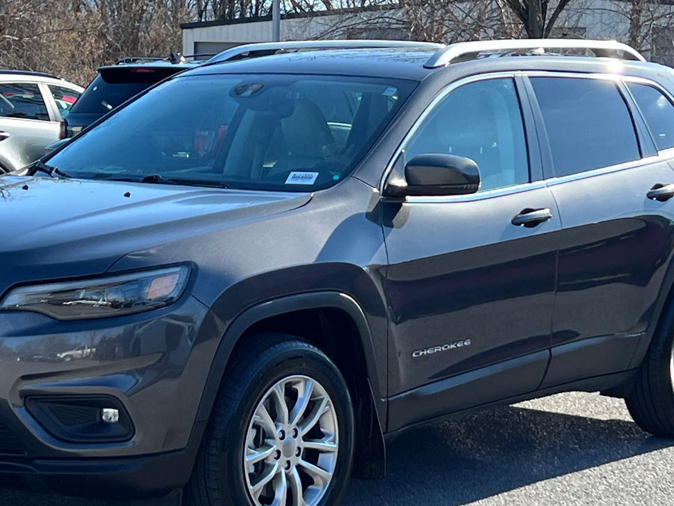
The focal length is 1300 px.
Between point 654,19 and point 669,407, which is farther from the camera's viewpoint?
point 654,19

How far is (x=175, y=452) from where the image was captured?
414cm

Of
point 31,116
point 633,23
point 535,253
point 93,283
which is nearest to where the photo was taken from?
point 93,283

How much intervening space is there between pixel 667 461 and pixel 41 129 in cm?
883

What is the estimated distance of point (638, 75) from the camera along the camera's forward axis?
6545 millimetres

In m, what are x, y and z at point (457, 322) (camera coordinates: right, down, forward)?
(0.47, 0.27, 5.11)

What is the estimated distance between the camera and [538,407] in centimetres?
713

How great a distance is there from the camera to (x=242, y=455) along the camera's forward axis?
4323 mm

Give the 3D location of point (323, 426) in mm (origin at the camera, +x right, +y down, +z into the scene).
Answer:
(-50, 621, 4660)

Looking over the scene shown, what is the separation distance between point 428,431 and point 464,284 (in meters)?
1.52

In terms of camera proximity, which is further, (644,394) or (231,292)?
(644,394)

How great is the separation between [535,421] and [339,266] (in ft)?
8.26

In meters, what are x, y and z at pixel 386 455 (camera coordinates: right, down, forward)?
(0.22, 0.91, 5.89)

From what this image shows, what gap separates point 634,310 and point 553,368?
0.63m

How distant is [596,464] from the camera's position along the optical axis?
5975 millimetres

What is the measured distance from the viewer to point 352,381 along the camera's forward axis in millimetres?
4866

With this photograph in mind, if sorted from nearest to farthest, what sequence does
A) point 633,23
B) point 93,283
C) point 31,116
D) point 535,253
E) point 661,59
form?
point 93,283
point 535,253
point 31,116
point 633,23
point 661,59

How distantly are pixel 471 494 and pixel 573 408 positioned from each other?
1.90m

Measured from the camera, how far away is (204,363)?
13.7 feet

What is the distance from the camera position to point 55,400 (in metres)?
4.04

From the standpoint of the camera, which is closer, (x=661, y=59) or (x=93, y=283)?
(x=93, y=283)

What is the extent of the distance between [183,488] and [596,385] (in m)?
2.38

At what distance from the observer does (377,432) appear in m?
4.87
